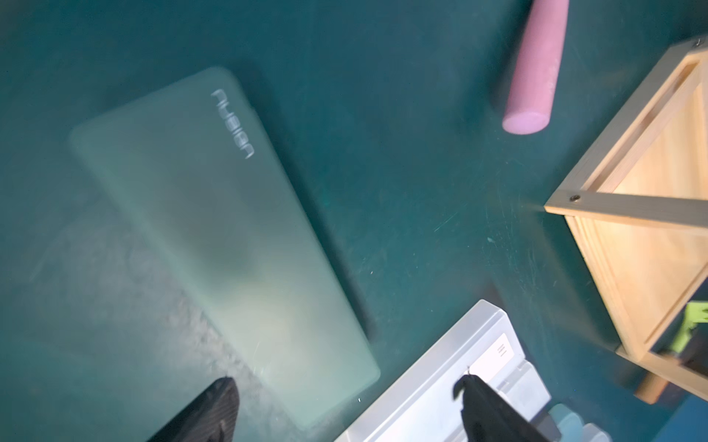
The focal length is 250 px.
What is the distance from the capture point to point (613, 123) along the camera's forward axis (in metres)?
0.21

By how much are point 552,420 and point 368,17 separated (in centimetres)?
42.2

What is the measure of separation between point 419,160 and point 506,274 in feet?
0.47

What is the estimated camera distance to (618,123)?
0.21 meters

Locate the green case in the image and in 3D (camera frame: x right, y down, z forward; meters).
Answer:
(230,237), at (-0.061, 0.003, 0.127)

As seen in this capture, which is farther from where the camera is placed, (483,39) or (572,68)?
(572,68)

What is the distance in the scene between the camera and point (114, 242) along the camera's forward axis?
127 millimetres

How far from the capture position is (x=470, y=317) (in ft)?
0.72

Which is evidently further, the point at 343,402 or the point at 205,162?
the point at 343,402

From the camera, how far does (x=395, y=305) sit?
19.8 cm

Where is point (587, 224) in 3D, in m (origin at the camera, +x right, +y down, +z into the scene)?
(0.209, -0.007, 0.217)

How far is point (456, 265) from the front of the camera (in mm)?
208

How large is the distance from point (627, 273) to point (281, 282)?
0.35 m

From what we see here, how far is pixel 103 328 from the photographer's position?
135mm

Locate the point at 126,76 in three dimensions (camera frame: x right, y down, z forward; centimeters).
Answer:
(-10.2, -6.7, 11.3)

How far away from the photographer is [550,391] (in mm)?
317

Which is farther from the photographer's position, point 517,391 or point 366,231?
point 517,391

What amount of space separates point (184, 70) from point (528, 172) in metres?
0.24
